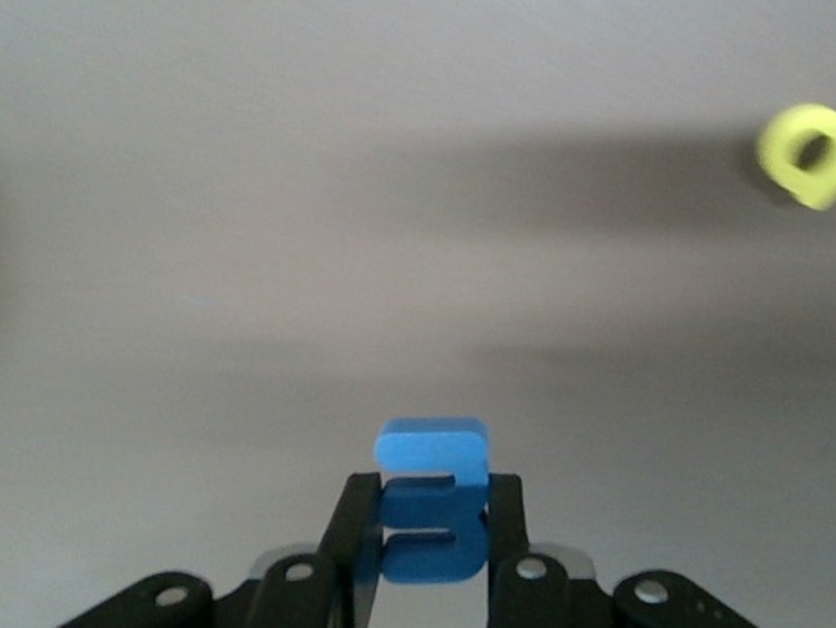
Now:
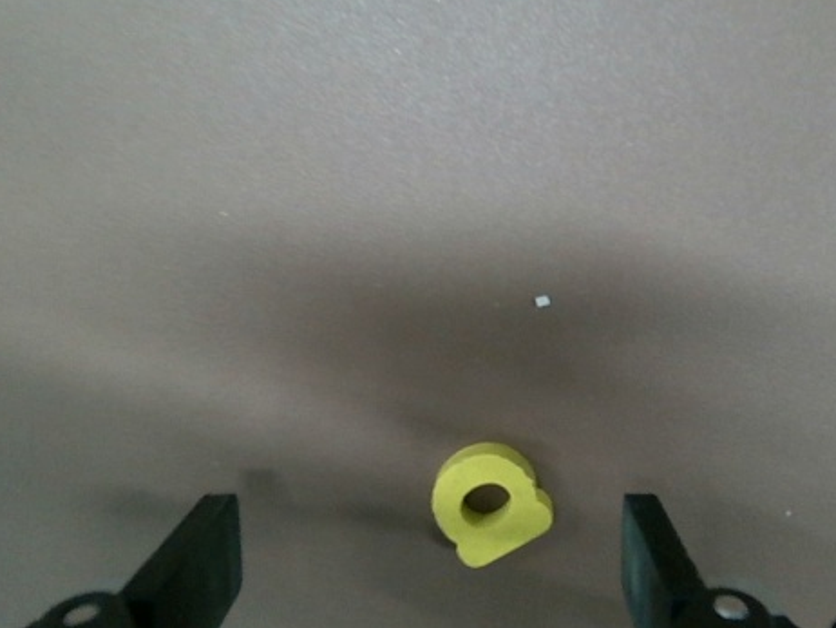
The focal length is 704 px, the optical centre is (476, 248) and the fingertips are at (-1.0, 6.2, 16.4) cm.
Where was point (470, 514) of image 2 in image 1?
[800, 164]
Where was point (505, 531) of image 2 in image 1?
out of view
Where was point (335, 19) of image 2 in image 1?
out of view
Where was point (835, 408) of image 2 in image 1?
out of view
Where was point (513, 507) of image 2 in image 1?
out of view
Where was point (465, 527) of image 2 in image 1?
[800, 176]
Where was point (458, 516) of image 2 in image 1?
[789, 167]
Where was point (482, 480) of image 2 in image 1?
[801, 131]
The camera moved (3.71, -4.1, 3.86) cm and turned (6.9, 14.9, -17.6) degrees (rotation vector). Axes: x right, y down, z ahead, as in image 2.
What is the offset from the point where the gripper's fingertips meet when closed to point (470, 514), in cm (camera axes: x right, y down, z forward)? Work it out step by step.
Match in image 1: (800, 164)
Lens distortion: small
Corrected for the turn = (800, 164) rotated by (-6.9, -14.9, 17.6) degrees = (597, 319)
Parallax in y = 319 - 514 = -195 px
Pixels from centre = 319 - 248 = 71 px
Depth = (focal length · move down - pixels from centre · move ahead) / parallax = (704 · (-4.1) - 71 · 3.86) / (-195) = (-2886.4 - 274.06) / (-195) = -3160.46 / (-195) = 16.2 cm
Right of the camera = (x - centre x) · depth / focal length = (470 - 476) · 16.2 / 704 = -0.1 cm
Down from the camera = (y - centre y) · depth / focal length = (514 - 248) · 16.2 / 704 = 6.1 cm
From the fingertips = (right, down, depth) - fingertips = (-0.1, 6.1, 16.2) - (-1.0, 6.2, 16.4) = (0.9, -0.1, -0.2) cm
If I closed now, would that point be between the fingertips? yes
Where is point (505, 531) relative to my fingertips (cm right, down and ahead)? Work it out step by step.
Match in image 1: out of view, so can't triangulate
Depth by eye ≈ 16.4 cm
Right of the camera = (x - centre x) · depth / focal length = (505 - 476) · 16.4 / 704 = 0.7 cm
Down from the camera = (y - centre y) · depth / focal length = (531 - 248) · 16.4 / 704 = 6.6 cm
From the fingertips = (right, down, depth) - fingertips = (0.7, 6.6, 16.4) - (-1.0, 6.2, 16.4) = (1.7, 0.4, 0.0) cm
If I closed now, would that point be between the fingertips? yes
